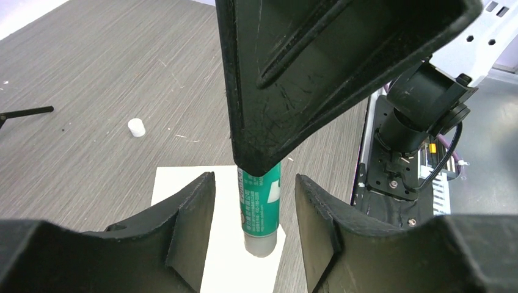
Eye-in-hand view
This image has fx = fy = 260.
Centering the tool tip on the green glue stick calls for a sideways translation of 3mm to the right.
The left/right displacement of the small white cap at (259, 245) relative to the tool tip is 3mm to the right.
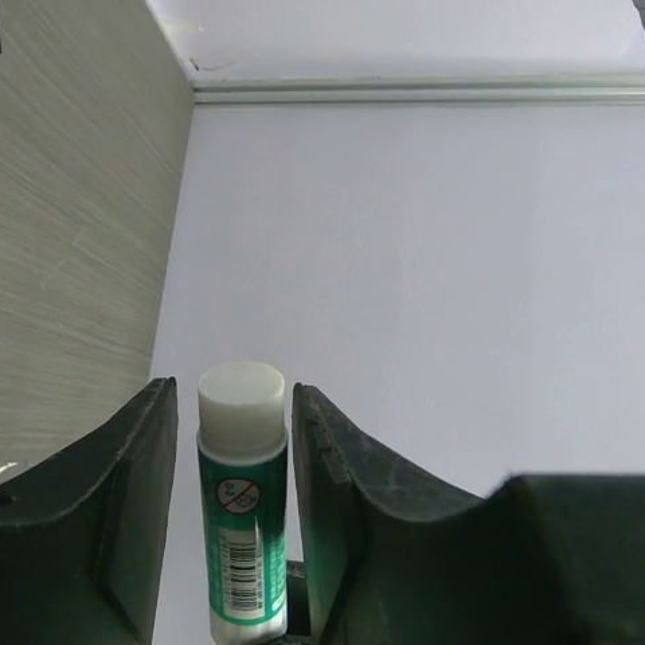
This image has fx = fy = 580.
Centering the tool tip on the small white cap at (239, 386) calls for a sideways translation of 2mm to the right.
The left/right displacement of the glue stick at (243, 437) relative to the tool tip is 3mm to the right.
